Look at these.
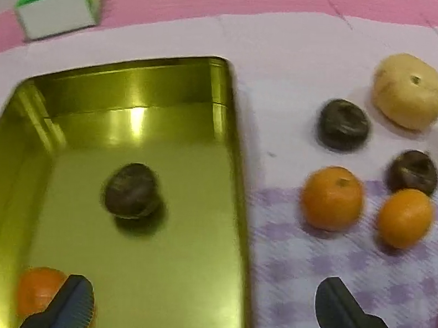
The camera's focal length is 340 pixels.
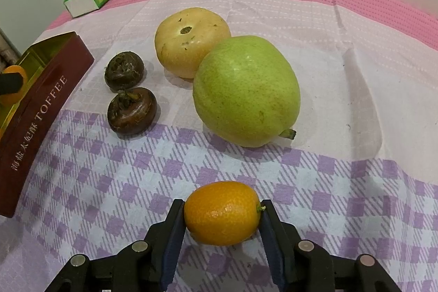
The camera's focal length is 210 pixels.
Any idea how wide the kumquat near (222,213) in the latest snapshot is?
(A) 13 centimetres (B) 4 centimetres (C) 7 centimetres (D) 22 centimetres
(B) 4 centimetres
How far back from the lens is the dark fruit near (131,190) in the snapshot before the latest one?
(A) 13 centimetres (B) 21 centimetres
(B) 21 centimetres
